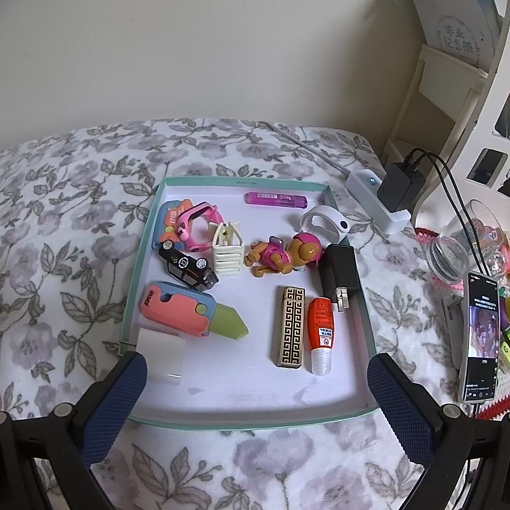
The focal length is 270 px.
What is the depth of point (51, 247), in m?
0.288
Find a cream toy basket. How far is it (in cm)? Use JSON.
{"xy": [227, 252], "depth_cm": 25.3}
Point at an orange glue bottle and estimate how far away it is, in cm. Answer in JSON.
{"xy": [322, 334], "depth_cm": 23.7}
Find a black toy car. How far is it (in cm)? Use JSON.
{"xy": [187, 267], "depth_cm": 25.3}
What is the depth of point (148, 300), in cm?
23.9
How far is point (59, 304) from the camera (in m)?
0.247
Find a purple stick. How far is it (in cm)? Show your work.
Position in the image: (276, 199)
Opposite edges: (244, 197), (307, 202)
Span in pixels = sqrt((307 - 244)^2 + (202 - 197)^2) = 63 px
Real span ≈ 8.6 cm
Depth = focal length * real span / span in pixels = 270 * 8.6 / 63 = 36.9 cm
